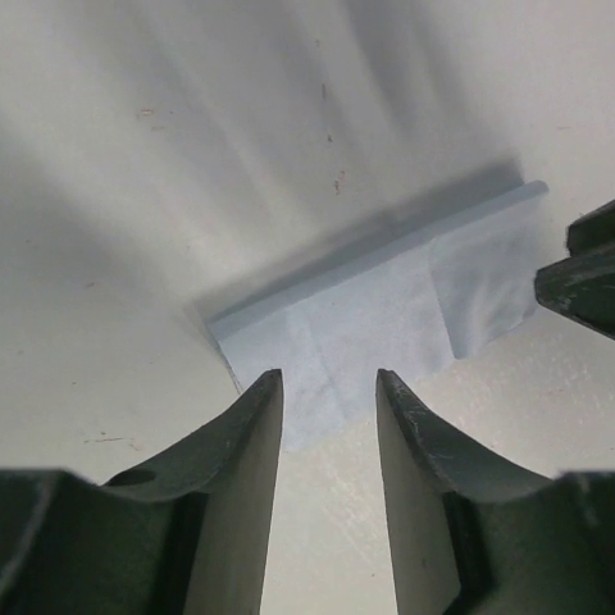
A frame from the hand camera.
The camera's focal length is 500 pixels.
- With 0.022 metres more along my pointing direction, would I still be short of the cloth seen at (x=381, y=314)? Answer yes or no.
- Yes
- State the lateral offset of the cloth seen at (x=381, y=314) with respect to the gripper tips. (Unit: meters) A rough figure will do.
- 0.02 metres right
